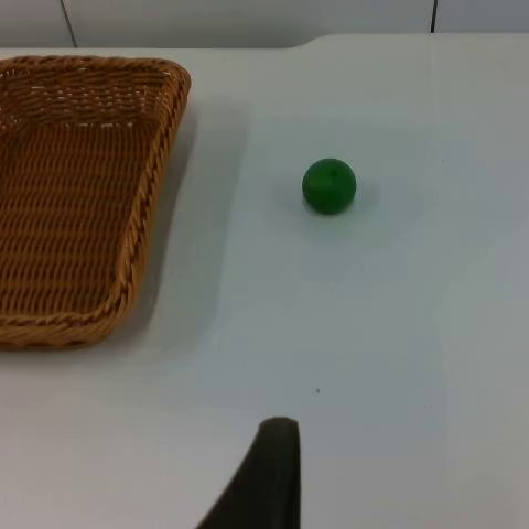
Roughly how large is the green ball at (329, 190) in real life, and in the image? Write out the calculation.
Real size ~ 4.4 cm
Endpoints: (329, 159), (329, 214)
Size in pixels = 214 - 159 = 55 px
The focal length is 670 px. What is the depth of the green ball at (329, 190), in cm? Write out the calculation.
Distance from the camera = focal length * real size / size in pixels = 670 * 4.4 / 55 = 53.6 cm
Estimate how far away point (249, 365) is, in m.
0.460
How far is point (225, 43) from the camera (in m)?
0.755
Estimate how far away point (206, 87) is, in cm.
67.7
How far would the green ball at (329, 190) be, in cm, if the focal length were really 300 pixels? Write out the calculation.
Distance from the camera = focal length * real size / size in pixels = 300 * 4.4 / 55 = 24.0 cm
